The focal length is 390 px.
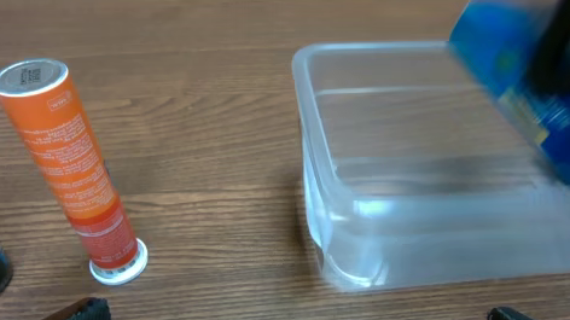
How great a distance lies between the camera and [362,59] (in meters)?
0.257

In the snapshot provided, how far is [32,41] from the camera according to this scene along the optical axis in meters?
0.447

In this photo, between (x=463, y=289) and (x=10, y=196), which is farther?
(x=10, y=196)

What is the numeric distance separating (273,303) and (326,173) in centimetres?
9.9

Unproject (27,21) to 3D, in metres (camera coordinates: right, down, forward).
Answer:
(-0.307, -0.165, 0.483)

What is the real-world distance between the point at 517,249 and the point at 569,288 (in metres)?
0.050

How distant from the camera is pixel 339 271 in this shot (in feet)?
0.767

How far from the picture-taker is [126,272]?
9.22 inches

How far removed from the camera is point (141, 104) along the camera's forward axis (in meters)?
0.371

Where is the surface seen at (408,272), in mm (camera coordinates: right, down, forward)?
(76, 69, 235)

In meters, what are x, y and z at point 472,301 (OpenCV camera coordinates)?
(0.117, 0.088, 0.235)

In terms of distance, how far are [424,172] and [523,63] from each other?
0.465ft

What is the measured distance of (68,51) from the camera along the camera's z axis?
435mm

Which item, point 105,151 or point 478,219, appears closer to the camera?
point 478,219

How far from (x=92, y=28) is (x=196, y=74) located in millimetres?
165

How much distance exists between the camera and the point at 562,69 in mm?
169

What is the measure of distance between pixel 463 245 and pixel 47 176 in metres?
0.217

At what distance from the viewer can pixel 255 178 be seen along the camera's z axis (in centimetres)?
30.6

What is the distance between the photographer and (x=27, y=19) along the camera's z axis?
0.485 meters

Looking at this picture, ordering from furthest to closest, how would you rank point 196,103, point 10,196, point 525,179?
point 196,103, point 525,179, point 10,196

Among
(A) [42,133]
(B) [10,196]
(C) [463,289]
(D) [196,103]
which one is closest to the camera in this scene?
(A) [42,133]

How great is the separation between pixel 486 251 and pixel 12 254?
0.972 feet

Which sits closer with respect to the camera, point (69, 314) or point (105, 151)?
point (69, 314)
